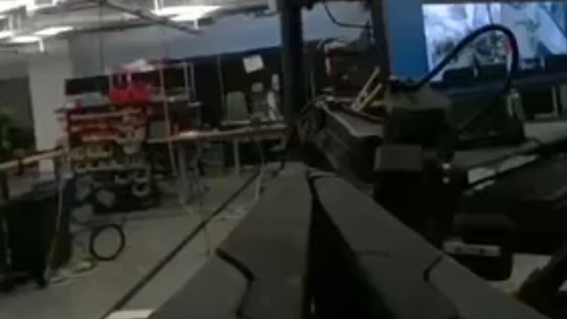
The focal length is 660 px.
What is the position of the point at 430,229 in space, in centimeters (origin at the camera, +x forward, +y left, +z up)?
(57.9, -12.5, -5.8)

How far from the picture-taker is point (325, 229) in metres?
0.09

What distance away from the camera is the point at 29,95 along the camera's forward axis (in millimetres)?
4761

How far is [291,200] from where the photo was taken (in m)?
0.09

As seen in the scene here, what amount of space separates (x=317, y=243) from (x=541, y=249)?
72.8 cm

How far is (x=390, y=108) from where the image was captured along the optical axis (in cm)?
58.6

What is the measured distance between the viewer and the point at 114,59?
15.860 ft

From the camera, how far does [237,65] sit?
4588mm

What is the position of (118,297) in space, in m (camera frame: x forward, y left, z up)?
(2.848, 0.713, -0.586)

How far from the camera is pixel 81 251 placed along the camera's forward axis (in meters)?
3.46

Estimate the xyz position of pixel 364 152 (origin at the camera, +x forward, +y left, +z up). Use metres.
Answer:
(0.572, -0.069, 0.007)

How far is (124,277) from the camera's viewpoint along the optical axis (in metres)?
3.04

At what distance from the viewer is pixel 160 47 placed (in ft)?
15.97
